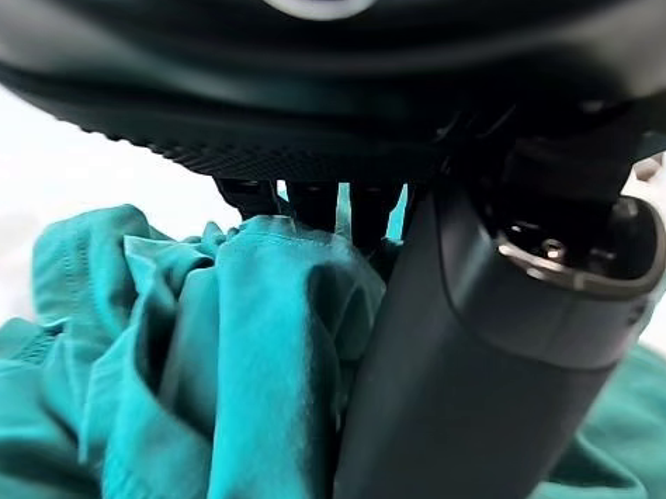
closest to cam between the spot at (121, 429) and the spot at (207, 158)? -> the spot at (207, 158)
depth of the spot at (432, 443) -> approx. 0.062 m
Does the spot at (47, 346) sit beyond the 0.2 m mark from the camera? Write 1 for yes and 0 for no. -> 0
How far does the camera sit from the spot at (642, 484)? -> approx. 0.119 m
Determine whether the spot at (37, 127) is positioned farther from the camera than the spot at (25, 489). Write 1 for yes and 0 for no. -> 1
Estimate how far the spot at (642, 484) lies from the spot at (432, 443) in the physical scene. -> approx. 0.103 m
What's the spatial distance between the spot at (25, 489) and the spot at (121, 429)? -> approx. 0.027 m
